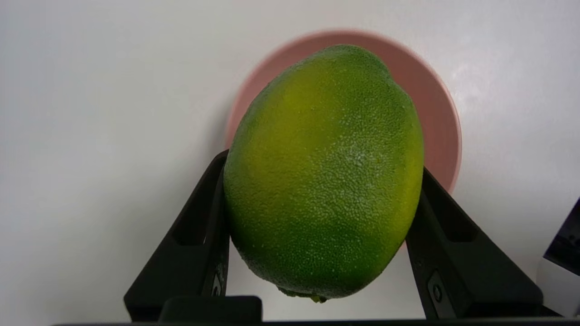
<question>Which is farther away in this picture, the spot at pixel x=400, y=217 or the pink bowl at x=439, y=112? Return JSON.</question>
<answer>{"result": "pink bowl at x=439, y=112"}</answer>
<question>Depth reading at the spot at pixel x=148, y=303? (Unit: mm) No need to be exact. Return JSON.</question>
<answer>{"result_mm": 67}</answer>
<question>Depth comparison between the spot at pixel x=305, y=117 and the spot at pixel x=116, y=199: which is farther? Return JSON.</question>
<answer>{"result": "spot at pixel x=116, y=199"}</answer>
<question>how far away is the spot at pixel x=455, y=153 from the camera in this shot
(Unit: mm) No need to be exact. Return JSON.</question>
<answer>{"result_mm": 189}</answer>
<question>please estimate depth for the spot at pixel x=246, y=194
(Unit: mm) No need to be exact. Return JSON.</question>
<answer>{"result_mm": 92}</answer>
